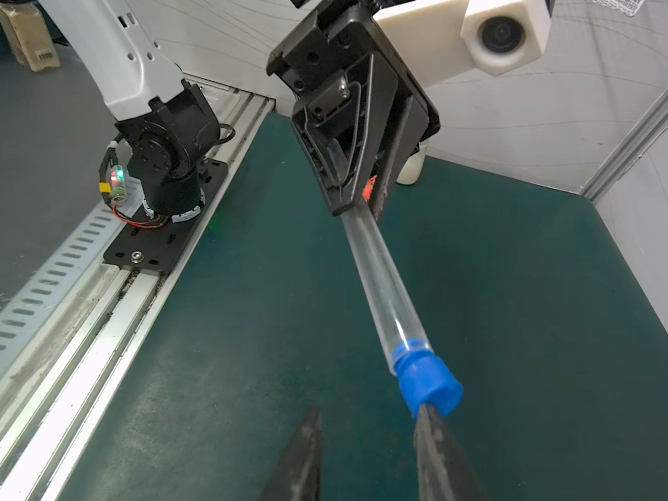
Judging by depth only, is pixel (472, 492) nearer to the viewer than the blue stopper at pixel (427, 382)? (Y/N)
Y
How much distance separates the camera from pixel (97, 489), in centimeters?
Roughly 28.6 cm from the viewpoint.
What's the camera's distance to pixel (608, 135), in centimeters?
60.6 cm.
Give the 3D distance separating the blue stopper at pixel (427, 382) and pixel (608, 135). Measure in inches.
About 30.4 in, straight-line.
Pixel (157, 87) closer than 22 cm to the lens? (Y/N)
N
